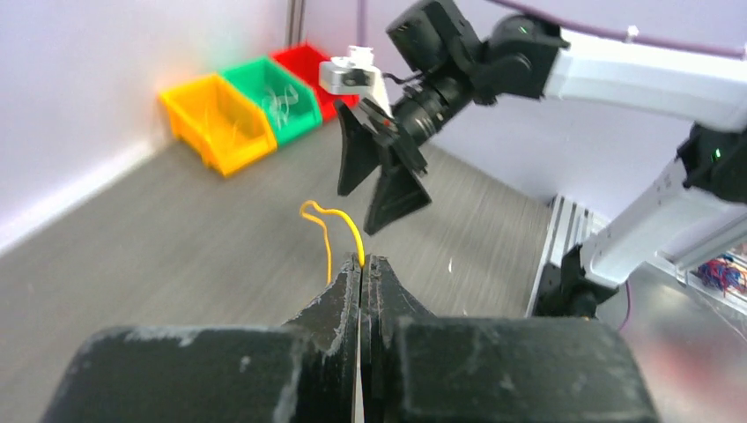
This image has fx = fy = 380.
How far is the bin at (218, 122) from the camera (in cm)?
68.1
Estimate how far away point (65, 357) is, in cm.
46.1
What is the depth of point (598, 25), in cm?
63.5
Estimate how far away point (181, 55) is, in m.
0.660
